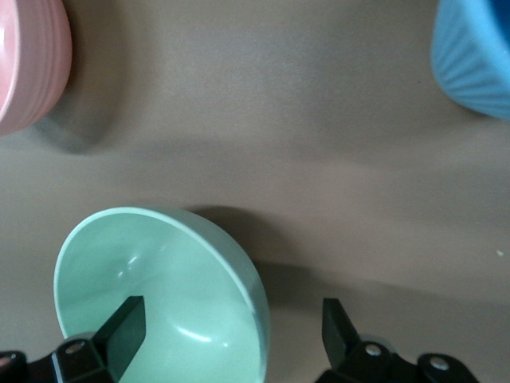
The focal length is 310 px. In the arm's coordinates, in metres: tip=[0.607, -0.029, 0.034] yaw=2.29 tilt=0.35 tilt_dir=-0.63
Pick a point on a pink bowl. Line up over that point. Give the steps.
Pink bowl: pixel (36, 53)
Going straight down, the gripper lands at: (259, 274)
Gap right in the image: about -0.109 m
Gap up in the image: about 0.132 m
Image right, in the arm's axes = (cos(yaw), sin(yaw)) = (cos(2.29), sin(2.29)) = (-0.659, 0.752)
Image up, in the arm's axes = (-sin(yaw), cos(yaw)) = (-0.752, -0.659)
Move = gap right * image right + gap up * image up = -0.109 * (-0.659, 0.752) + 0.132 * (-0.752, -0.659) = (-0.027, -0.169) m
Target = tip + move = (0.607, -0.029) + (-0.027, -0.169) = (0.580, -0.198) m
Length of the move = sqrt((-0.027)^2 + (-0.169)^2) = 0.171 m
Lined up to begin with (within 0.02 m)? 0.171 >= 0.02, so no
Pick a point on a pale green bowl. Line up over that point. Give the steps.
Pale green bowl: pixel (170, 257)
Going straight down, the gripper lands at: (259, 274)
Gap right in the image: about -0.062 m
Gap up in the image: about 0.007 m
Image right, in the arm's axes = (cos(yaw), sin(yaw)) = (cos(2.29), sin(2.29)) = (-0.659, 0.752)
Image up, in the arm's axes = (-sin(yaw), cos(yaw)) = (-0.752, -0.659)
Move = gap right * image right + gap up * image up = -0.062 * (-0.659, 0.752) + 0.007 * (-0.752, -0.659) = (0.036, -0.051) m
Target = tip + move = (0.607, -0.029) + (0.036, -0.051) = (0.643, -0.080) m
Length of the move = sqrt(0.036^2 + (-0.051)^2) = 0.062 m
Lined up to begin with (within 0.02 m)? 0.062 >= 0.02, so no
